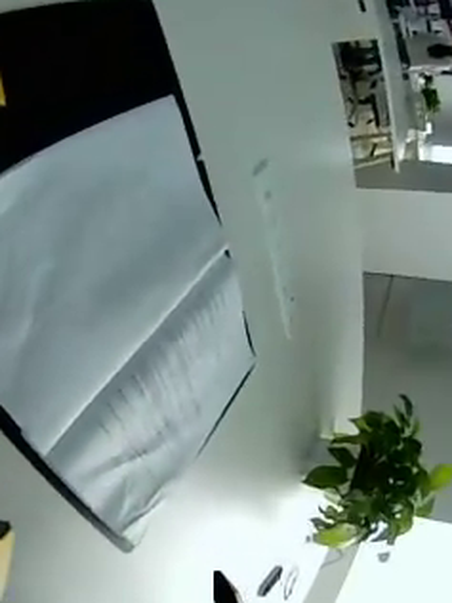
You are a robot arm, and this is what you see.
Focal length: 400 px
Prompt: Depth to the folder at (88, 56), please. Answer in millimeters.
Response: 270

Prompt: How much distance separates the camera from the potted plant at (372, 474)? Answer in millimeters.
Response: 816

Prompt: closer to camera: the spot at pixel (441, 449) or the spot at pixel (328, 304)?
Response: spot at pixel (328, 304)

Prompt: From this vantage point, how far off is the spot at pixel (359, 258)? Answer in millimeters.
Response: 1173

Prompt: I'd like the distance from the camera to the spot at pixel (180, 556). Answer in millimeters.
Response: 467

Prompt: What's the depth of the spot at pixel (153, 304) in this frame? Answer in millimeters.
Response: 360

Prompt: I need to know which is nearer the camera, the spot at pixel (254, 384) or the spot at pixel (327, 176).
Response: spot at pixel (254, 384)

